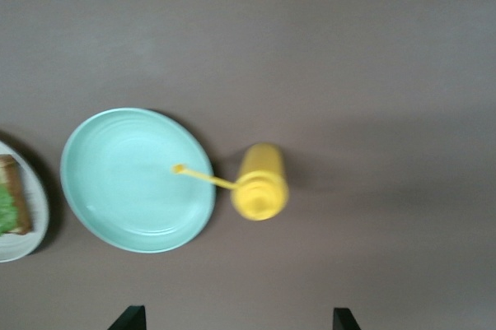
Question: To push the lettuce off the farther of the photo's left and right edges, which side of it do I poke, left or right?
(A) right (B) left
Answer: (B) left

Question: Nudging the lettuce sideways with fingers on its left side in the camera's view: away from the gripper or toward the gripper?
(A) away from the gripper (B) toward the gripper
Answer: (B) toward the gripper

